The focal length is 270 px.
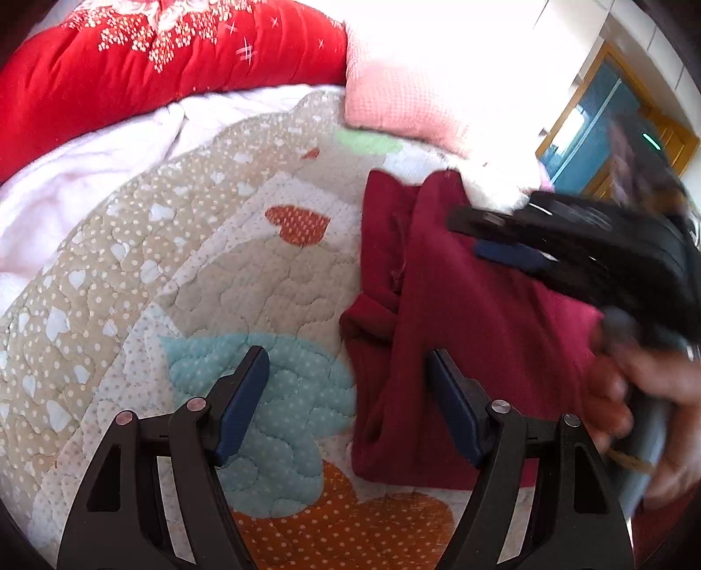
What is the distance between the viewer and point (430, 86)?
271mm

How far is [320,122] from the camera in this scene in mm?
289

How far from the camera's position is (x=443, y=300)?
5.30 inches

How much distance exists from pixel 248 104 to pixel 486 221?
351 mm

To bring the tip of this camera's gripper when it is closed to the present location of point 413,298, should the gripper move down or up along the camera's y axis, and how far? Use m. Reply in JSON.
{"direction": "up", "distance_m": 0.029}

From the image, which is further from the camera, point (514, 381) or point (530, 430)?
point (514, 381)

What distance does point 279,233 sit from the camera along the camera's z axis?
166mm

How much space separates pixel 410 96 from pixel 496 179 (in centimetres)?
21.6

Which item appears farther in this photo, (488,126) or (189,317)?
(488,126)

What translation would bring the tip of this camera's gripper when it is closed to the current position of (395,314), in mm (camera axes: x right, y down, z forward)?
(25, -21, 3)

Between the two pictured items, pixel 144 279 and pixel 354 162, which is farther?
pixel 354 162

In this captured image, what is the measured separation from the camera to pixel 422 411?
103mm

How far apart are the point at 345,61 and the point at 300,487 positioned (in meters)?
0.608

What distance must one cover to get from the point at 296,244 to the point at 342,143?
6.70 inches

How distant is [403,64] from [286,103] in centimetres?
18.2

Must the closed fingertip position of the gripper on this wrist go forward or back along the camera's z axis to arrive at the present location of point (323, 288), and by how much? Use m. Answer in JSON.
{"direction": "forward", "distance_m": 0.022}

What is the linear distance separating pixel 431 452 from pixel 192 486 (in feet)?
0.310

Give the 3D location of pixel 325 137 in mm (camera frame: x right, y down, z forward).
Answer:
(-24, -168, 271)

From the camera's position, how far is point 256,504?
0.076m

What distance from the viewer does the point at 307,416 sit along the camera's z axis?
108 mm

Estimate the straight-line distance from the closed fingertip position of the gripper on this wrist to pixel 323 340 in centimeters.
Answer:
1.4

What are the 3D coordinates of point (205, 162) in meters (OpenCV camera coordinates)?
(-0.115, -0.101, 0.181)

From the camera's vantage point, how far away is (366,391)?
11.7cm

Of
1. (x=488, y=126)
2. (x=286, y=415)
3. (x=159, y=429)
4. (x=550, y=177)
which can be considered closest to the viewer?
(x=159, y=429)

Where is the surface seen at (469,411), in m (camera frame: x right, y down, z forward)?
(0.039, 0.040, 0.073)

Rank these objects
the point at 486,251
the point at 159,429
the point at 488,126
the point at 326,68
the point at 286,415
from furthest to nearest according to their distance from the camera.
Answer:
the point at 326,68 → the point at 488,126 → the point at 486,251 → the point at 286,415 → the point at 159,429

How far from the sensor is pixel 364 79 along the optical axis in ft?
0.896
